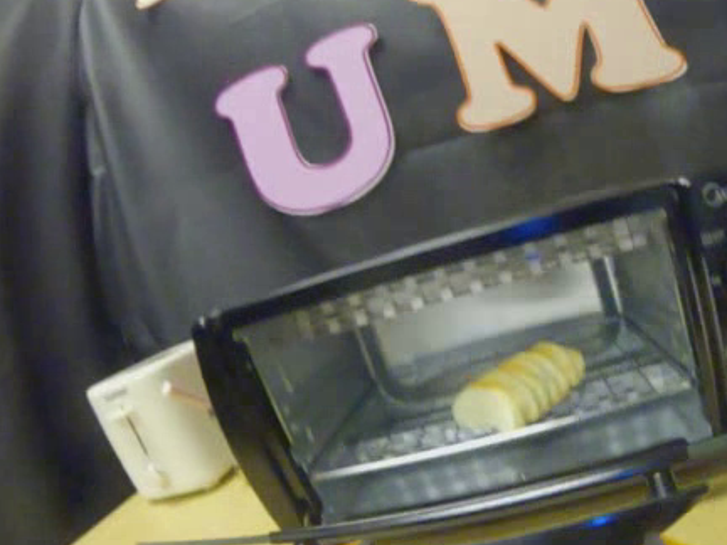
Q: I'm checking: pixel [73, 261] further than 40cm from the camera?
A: yes
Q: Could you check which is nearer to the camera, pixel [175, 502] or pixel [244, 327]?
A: pixel [244, 327]
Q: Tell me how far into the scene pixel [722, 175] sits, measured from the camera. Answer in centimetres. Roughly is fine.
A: 24cm
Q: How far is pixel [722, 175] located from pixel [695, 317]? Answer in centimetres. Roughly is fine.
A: 9cm
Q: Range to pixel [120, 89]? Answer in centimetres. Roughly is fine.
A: 100cm
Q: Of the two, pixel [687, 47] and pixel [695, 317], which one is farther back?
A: pixel [687, 47]
